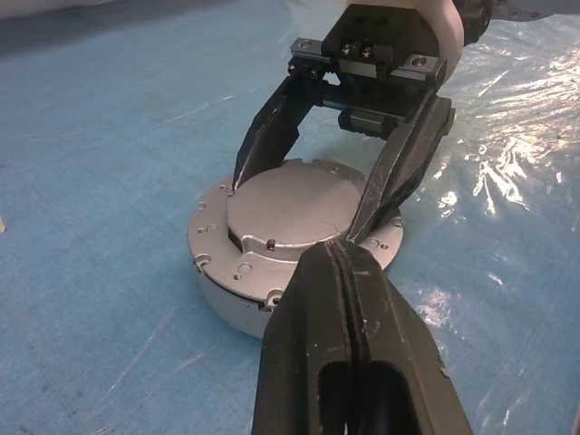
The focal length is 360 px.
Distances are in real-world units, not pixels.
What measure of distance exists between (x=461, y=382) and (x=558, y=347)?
5.7 cm

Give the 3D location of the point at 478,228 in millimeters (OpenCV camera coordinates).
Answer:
(117, 5, 220)

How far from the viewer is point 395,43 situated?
0.148 metres

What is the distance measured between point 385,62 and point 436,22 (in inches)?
1.66

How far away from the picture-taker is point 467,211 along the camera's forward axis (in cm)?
23.0

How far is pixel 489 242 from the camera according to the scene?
0.214 metres

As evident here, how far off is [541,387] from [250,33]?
497mm

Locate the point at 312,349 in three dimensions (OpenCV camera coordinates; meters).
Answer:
(0.004, 0.022, 0.060)

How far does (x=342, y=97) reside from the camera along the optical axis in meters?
0.175

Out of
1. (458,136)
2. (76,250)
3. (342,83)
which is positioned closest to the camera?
(342,83)

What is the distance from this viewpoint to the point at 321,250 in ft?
0.279

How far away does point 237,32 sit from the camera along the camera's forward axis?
49.2 cm

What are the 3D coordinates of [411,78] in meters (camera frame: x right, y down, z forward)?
(0.050, -0.060, 0.148)

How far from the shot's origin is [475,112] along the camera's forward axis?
1.029 feet

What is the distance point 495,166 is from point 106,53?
453 millimetres

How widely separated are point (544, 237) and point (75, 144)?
35.3 centimetres

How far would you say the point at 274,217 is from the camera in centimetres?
14.5

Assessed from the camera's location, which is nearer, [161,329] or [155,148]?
[161,329]

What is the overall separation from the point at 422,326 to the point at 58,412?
16.1 cm

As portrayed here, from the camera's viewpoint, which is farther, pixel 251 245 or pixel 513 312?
pixel 513 312

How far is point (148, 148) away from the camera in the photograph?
29.0 centimetres

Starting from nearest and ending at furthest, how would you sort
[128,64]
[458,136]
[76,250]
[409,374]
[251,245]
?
[409,374], [251,245], [76,250], [458,136], [128,64]

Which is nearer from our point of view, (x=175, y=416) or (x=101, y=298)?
(x=175, y=416)
